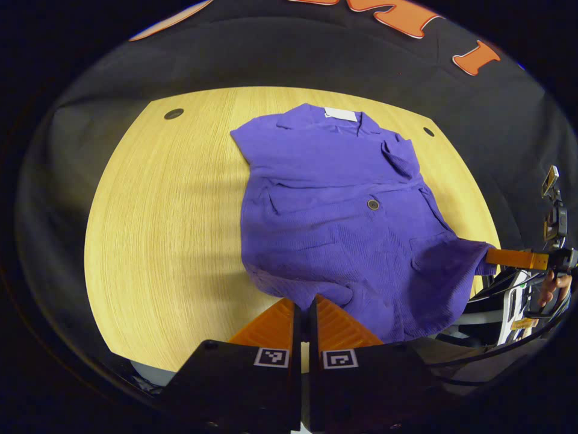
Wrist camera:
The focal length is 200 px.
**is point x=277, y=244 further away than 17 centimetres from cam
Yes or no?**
yes

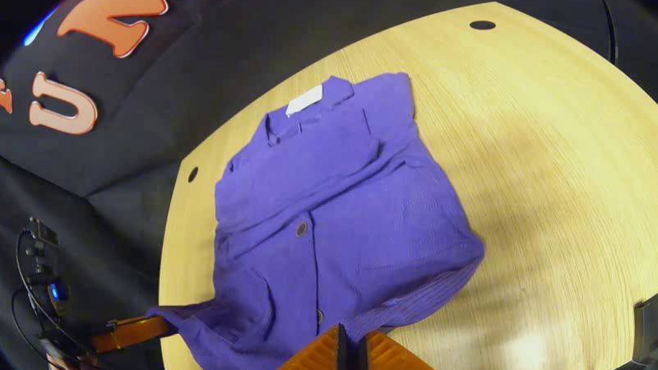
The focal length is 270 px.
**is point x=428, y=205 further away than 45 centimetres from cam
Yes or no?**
no

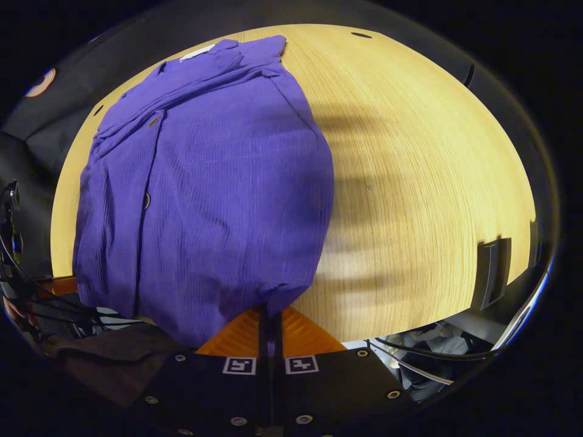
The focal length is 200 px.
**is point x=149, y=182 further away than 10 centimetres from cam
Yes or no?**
yes

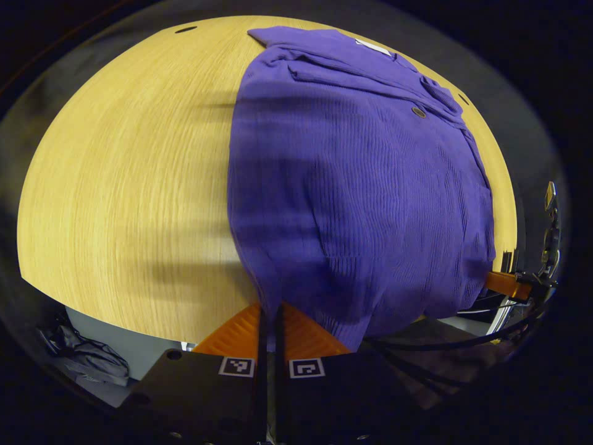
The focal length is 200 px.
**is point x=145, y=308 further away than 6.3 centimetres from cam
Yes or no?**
yes

